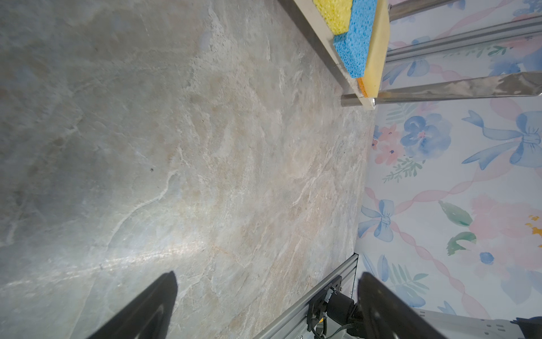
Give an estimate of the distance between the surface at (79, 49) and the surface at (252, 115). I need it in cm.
Roughly 15.0 centimeters.
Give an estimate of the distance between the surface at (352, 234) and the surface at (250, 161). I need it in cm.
Roughly 56.5 centimeters.
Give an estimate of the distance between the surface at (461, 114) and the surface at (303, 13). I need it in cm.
Roughly 71.3 centimeters.
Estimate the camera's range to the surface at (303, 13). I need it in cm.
Roughly 19.5 centimeters.
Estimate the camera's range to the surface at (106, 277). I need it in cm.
Roughly 14.1 centimeters.
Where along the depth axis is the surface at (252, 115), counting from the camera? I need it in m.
Roughly 0.230 meters.
